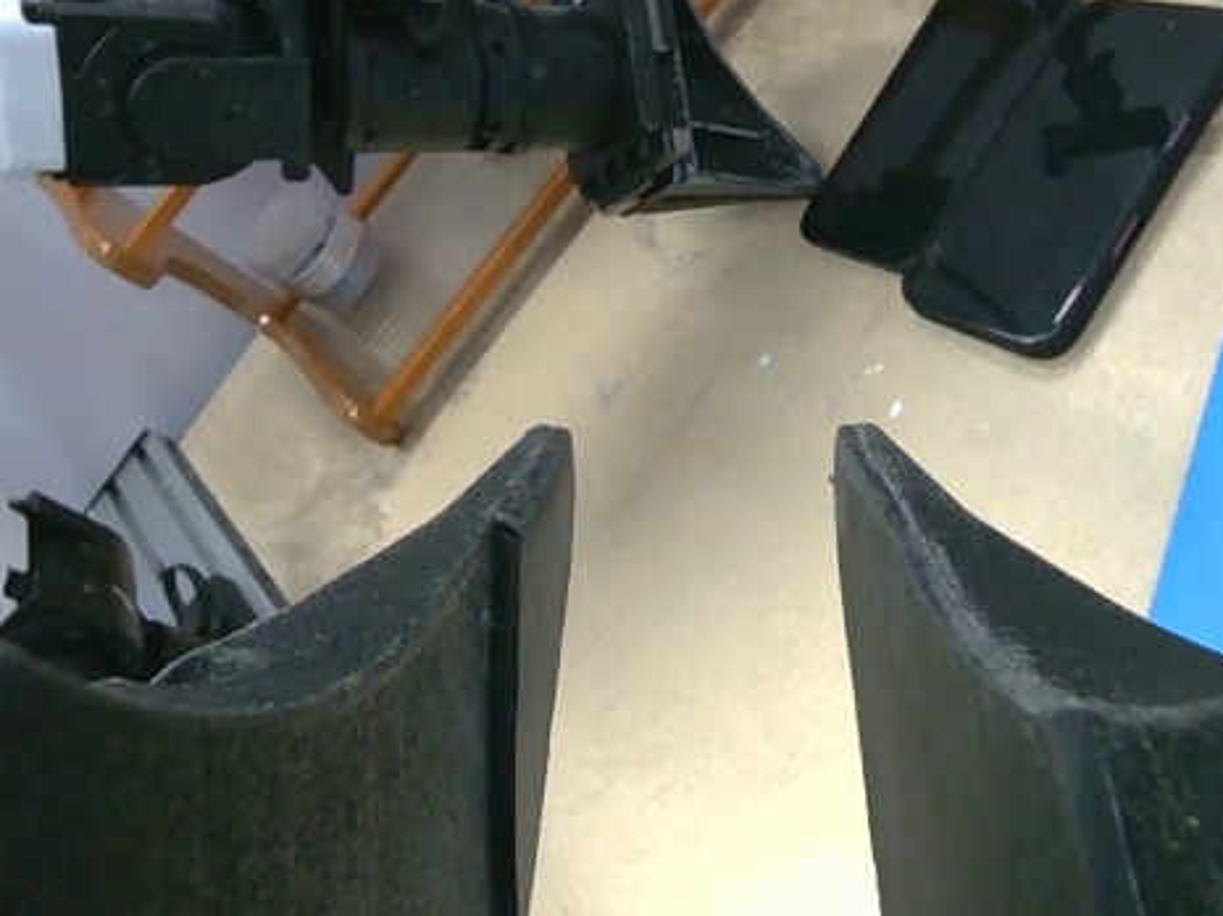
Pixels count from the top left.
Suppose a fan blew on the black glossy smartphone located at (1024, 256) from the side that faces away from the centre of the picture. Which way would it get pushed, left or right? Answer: left
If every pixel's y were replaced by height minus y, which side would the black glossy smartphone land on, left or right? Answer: right
